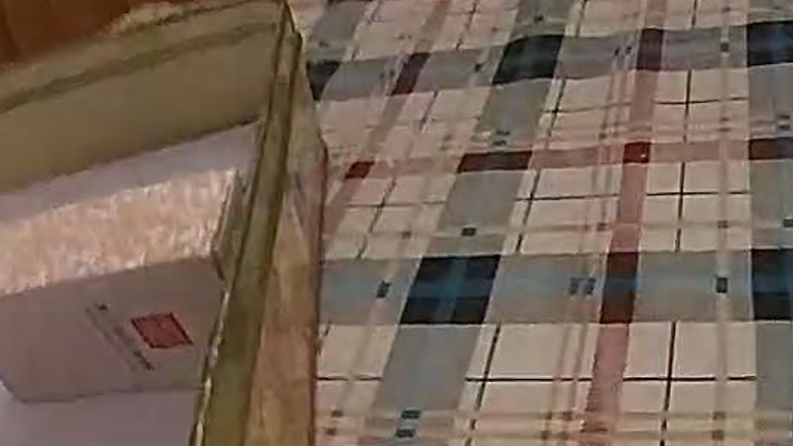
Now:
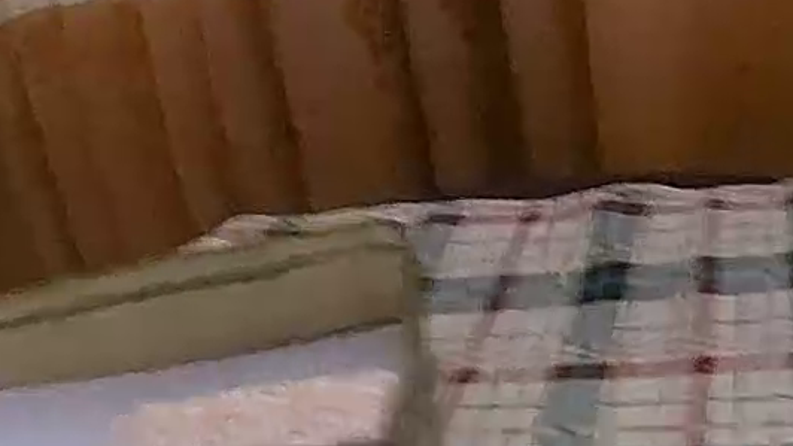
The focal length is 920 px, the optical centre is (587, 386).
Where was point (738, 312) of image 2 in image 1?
[686, 92]
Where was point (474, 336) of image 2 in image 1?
[377, 123]
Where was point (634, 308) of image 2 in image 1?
[563, 86]
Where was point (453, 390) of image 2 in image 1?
[346, 187]
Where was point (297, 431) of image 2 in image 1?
[123, 252]
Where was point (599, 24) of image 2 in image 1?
out of view
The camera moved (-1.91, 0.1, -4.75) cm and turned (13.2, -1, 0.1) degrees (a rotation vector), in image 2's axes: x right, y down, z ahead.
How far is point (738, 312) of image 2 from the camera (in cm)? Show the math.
In image 1: (686, 92)
Lens distortion: too large to triangulate
Estimated depth ~ 32.7 cm
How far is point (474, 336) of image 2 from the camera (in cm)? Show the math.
In image 1: (377, 123)
Lens distortion: too large to triangulate
Estimated depth ~ 34.1 cm
